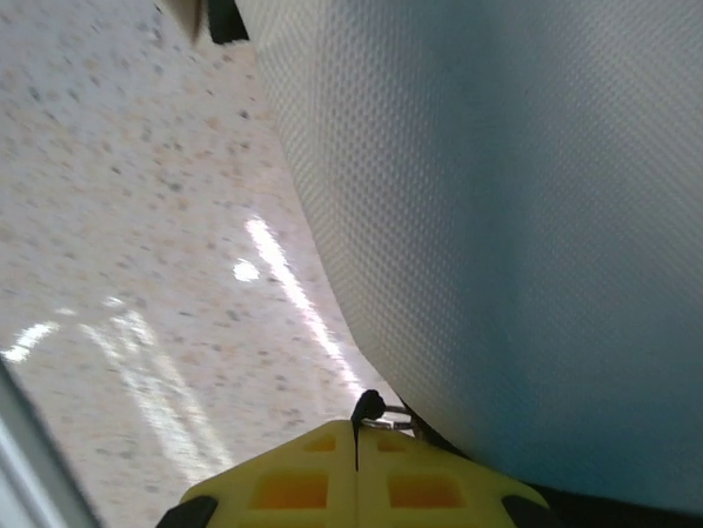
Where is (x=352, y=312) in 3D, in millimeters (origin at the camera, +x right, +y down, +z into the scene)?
(0, 8, 78)

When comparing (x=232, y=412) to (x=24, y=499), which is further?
(x=24, y=499)

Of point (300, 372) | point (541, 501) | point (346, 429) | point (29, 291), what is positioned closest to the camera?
point (541, 501)

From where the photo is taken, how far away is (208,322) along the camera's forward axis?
0.16 metres

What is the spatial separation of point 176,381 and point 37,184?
0.09 m

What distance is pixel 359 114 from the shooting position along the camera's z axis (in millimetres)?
69

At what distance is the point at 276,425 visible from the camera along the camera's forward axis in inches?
6.18

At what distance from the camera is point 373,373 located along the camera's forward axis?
14.3cm

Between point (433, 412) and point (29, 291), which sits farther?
point (29, 291)

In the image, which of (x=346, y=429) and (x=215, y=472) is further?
(x=215, y=472)

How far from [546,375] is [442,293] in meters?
0.03

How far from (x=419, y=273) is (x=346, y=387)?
0.09m

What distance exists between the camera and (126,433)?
0.587ft

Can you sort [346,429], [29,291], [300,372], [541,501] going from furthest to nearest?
1. [29,291]
2. [300,372]
3. [346,429]
4. [541,501]

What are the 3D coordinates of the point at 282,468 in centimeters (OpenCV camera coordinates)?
(-1.1, 3.2, 7.0)

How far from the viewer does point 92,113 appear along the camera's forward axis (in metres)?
0.16

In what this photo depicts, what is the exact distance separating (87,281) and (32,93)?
7.2cm

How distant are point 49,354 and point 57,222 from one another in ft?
0.18

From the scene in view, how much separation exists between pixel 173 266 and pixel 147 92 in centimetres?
5.9

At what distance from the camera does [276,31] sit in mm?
71

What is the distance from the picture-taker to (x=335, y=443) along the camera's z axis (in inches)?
3.14

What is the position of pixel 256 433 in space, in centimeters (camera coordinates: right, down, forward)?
(-3.3, 6.0, 16.0)

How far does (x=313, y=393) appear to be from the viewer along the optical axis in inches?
5.94
